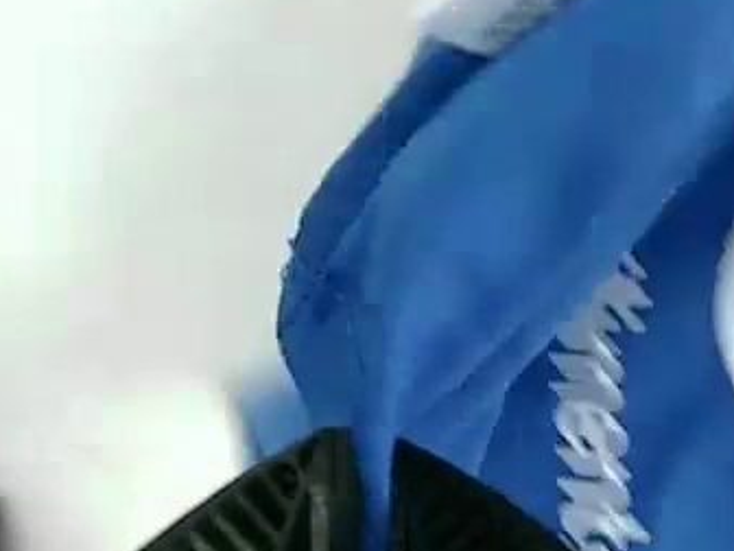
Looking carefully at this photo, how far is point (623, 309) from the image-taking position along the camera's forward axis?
0.221m

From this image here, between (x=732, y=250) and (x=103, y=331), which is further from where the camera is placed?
(x=103, y=331)

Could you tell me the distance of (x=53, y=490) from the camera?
0.265 meters

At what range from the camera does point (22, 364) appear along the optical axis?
258mm

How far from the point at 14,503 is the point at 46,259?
69 mm

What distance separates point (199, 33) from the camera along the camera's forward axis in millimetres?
233

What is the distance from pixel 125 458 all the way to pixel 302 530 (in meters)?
0.157

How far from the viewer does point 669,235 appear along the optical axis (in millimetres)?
215

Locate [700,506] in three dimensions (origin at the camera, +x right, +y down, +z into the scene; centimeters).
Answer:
(7.9, 5.4, 22.8)

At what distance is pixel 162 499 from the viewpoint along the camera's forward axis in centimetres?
26.1

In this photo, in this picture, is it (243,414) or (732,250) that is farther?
(243,414)

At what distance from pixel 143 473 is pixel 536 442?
103 mm

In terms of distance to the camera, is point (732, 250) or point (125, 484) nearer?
point (732, 250)

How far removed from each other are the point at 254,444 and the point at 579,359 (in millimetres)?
86

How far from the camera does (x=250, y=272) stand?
9.57 inches

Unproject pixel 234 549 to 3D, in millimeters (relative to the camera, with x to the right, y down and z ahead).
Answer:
(-14, 30, 106)

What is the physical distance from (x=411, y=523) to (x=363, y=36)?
0.459ft

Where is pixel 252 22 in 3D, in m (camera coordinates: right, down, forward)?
(-0.026, -0.058, 0.231)

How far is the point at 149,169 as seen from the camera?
24.2 cm

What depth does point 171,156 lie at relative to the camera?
240mm

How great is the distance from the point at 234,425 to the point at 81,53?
0.097 metres
